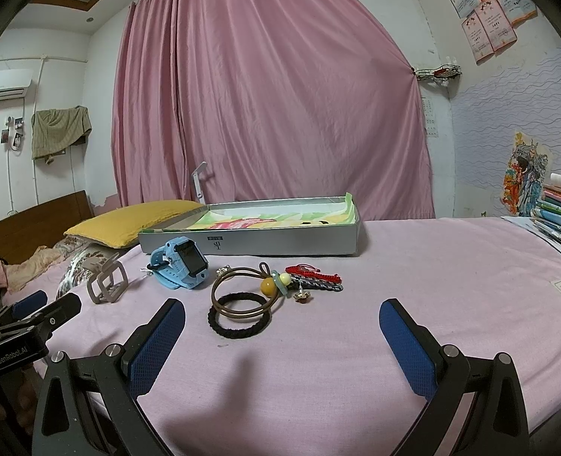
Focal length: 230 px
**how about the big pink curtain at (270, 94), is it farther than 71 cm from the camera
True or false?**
true

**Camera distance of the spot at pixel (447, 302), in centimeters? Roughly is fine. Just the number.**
15

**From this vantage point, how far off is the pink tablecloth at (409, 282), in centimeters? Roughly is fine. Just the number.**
20

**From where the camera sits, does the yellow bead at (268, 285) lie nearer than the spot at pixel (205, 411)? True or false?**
false

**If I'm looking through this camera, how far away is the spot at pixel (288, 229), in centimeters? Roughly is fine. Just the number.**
27

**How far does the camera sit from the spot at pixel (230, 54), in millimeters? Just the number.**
1253

